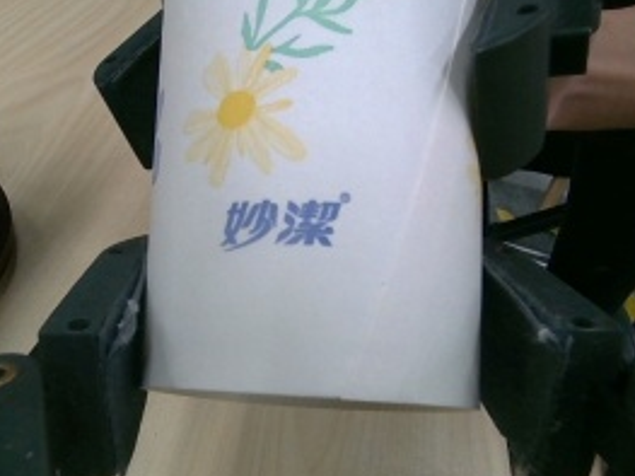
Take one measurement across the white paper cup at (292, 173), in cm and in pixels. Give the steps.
Actual span ≈ 4.4 cm
Opposite edges: (155, 170), (479, 179)
Span in the image = sqrt((479 - 155)^2 + (179 - 170)^2) = 324 px
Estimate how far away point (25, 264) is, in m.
0.20
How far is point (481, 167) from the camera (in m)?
0.08
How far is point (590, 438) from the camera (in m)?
0.07
